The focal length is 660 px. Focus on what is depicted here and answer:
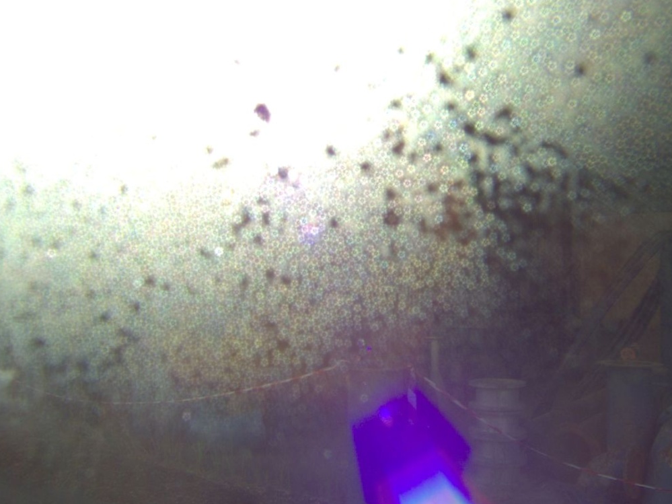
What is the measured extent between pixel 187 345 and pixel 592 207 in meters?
14.2

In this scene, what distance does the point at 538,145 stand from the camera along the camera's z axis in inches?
566

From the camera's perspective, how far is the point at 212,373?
6.63m

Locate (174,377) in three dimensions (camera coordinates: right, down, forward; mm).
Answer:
(-1546, 1157, 6282)

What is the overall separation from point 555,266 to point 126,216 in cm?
1161

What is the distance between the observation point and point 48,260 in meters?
10.9

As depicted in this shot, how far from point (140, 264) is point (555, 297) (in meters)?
11.4

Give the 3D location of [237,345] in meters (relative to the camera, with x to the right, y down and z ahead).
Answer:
(-1.09, 1.00, 7.28)

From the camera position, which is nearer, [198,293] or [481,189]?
[198,293]

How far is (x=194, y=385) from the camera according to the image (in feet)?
22.9

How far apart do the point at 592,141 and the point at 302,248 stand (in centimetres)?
684

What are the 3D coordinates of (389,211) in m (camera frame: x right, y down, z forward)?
(1.41, -1.02, 17.56)

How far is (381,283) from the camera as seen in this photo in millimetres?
18126

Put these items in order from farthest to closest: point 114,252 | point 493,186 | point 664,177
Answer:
point 493,186
point 664,177
point 114,252

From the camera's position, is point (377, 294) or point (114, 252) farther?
point (377, 294)

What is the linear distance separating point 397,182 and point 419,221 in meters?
3.27

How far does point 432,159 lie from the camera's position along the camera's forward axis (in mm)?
15914

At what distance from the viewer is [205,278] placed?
6.69 meters

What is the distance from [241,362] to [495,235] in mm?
13460

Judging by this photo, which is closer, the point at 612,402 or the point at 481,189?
the point at 612,402

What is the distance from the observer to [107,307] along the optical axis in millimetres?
9051

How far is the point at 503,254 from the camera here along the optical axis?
753 inches

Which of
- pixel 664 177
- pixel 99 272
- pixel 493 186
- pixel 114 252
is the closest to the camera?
pixel 99 272
